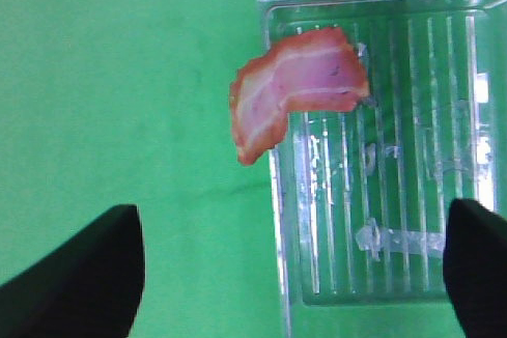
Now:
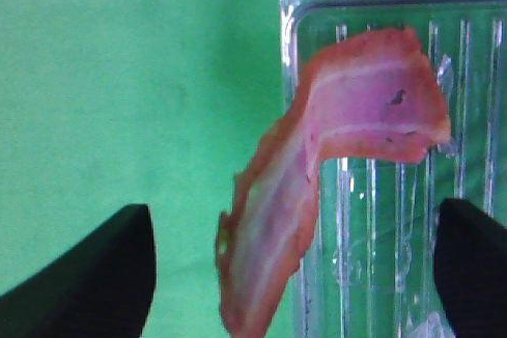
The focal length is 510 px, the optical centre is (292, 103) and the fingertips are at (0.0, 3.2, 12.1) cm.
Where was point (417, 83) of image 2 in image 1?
[346, 61]
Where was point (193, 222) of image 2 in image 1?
[206, 163]
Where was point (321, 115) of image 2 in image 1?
[287, 81]
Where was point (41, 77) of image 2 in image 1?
[105, 69]
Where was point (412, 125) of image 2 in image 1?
[345, 88]
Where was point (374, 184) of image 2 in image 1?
[326, 129]
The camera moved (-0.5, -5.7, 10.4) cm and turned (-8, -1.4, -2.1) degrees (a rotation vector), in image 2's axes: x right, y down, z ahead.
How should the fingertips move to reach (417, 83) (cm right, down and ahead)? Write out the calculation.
In image 1: (346, 61)
Lens distortion: small
Corrected for the turn = (346, 61) rotated by (8, 1.4, 2.1) degrees = (363, -10)
Disparity in y = -10 - 83 = -93 px
Pixels from centre = -10 - 103 = -113 px
Depth = (focal length * move down - pixels from centre * move ahead) / disparity = (510 * (-5.7) - (-113) * 10.4) / (-93) = (-2907 - (-1175.2)) / (-93) = -1731.8 / (-93) = 18.6 cm
Right of the camera = (x - centre x) * depth / focal length = (417 - 292) * 18.6 / 510 = 4.6 cm
Down from the camera = (y - centre y) * depth / focal length = (83 - 103) * 18.6 / 510 = -0.7 cm
Offset = (right, down, depth) - fingertips = (4.6, -0.7, 18.6) - (0.0, 3.2, 12.1) = (4.6, -3.9, 6.5) cm
Would closing now pinch that exact spot? no
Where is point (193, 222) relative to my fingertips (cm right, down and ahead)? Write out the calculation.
In image 1: (206, 163)
Lens distortion: small
Corrected for the turn = (206, 163) rotated by (8, 1.4, 2.1) degrees = (218, 89)
Disparity in y = 89 - 222 = -133 px
Pixels from centre = 89 - 103 = -14 px
Depth = (focal length * move down - pixels from centre * move ahead) / disparity = (510 * (-5.7) - (-14) * 10.4) / (-133) = (-2907 - (-145.6)) / (-133) = -2761.4 / (-133) = 20.8 cm
Right of the camera = (x - centre x) * depth / focal length = (193 - 292) * 20.8 / 510 = -4.0 cm
Down from the camera = (y - centre y) * depth / focal length = (222 - 103) * 20.8 / 510 = 4.9 cm
Offset = (right, down, depth) - fingertips = (-4.0, 4.9, 20.8) - (0.0, 3.2, 12.1) = (-4.0, 1.7, 8.7) cm
Would closing now pinch that exact spot? no
